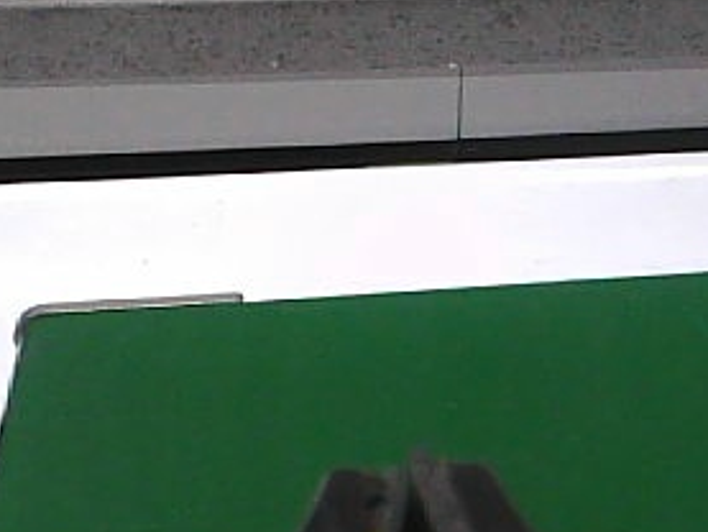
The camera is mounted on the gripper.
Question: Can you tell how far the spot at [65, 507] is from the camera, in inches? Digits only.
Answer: 15

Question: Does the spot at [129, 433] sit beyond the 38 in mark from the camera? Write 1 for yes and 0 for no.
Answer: 0

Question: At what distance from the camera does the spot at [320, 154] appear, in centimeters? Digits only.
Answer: 64

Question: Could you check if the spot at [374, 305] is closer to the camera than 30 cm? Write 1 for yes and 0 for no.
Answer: 0

